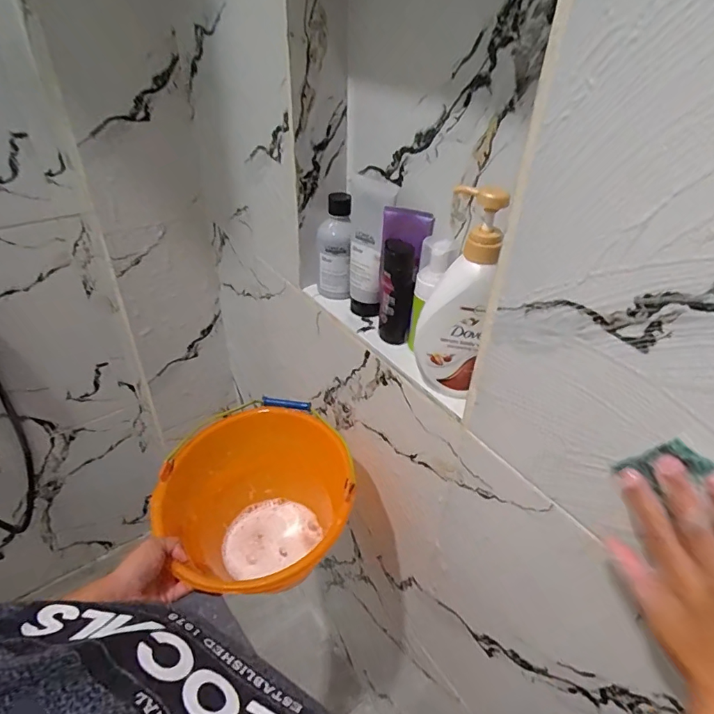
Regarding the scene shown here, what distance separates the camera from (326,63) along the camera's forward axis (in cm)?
57.4

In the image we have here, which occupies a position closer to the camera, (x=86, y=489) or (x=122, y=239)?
(x=122, y=239)

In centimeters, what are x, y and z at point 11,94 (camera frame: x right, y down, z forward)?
(-55.1, -41.9, 75.3)

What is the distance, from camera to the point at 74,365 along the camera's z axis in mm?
1085

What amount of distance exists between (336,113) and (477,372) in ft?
1.268

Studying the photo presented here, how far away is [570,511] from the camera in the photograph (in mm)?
415

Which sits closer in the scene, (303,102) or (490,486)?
(490,486)

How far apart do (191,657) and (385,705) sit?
3.245 ft

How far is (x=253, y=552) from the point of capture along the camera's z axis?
27.66 inches

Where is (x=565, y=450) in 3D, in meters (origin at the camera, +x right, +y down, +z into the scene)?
(0.178, 0.080, 0.404)

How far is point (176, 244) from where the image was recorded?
0.954 meters

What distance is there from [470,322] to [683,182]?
22.8 cm

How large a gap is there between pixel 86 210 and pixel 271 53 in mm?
465

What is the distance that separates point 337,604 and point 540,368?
116.5cm

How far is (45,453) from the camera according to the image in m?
1.163

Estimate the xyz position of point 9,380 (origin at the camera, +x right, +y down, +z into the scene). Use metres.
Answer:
(-0.752, 0.050, 1.021)

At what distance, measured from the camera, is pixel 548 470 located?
16.84 inches

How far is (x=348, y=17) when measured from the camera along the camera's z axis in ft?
1.842

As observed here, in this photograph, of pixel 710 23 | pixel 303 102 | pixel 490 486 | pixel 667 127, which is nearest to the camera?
pixel 710 23

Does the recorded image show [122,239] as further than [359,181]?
Yes

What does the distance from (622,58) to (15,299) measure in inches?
42.27

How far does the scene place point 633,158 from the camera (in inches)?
11.16

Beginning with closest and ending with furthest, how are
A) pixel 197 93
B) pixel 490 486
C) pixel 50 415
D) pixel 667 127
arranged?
pixel 667 127 → pixel 490 486 → pixel 197 93 → pixel 50 415
